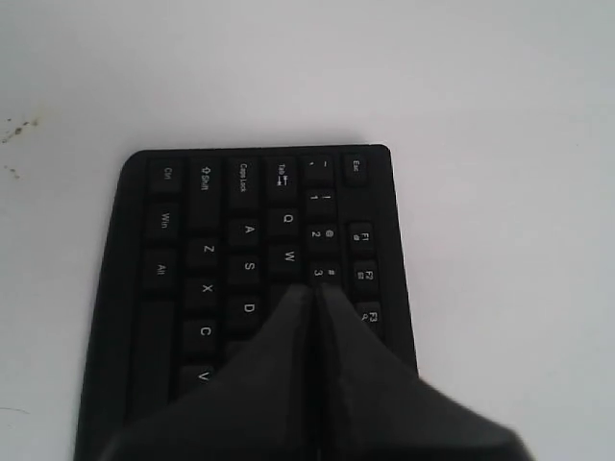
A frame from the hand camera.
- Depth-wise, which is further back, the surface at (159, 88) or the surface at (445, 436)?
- The surface at (159, 88).
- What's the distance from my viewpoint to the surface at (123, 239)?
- 225 millimeters.
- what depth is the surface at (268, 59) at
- 282 millimeters.
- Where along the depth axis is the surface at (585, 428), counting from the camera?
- 218 millimeters.
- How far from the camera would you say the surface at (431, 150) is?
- 264 millimeters.
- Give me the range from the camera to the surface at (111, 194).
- 247 millimeters.
